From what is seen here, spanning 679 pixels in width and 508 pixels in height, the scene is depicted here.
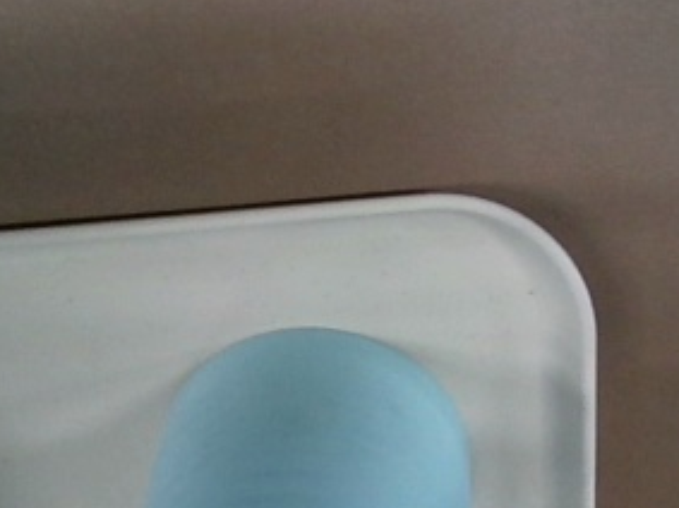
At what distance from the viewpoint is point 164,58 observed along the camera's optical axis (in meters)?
0.197

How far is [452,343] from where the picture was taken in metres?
0.211

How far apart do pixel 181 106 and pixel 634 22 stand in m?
0.095

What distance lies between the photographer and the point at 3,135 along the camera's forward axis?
20.2 centimetres

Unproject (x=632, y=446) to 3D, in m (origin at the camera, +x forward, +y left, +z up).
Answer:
(0.220, -0.071, -0.047)

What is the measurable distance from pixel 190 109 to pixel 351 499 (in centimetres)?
9.2

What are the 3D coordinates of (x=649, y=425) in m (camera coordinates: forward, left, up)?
(0.218, -0.074, -0.041)

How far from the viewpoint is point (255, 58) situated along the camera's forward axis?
19.7 centimetres

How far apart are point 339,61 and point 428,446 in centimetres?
8.1

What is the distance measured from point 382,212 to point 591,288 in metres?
0.051

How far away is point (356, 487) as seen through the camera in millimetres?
157

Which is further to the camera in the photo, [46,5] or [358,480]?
[46,5]

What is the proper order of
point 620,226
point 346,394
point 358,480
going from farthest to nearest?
point 620,226 > point 346,394 > point 358,480

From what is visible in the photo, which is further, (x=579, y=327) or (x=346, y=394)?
(x=579, y=327)

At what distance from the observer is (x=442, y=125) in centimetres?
20.0

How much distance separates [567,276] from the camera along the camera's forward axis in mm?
204

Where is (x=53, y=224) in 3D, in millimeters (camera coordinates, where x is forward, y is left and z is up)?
(210, 63, 6)

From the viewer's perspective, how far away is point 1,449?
0.221 m

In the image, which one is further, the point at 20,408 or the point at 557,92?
the point at 20,408

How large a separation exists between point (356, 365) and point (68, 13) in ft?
0.306

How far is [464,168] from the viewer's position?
202mm

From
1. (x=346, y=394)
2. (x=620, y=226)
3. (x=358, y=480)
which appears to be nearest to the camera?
(x=358, y=480)

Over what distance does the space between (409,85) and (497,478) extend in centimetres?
9.5
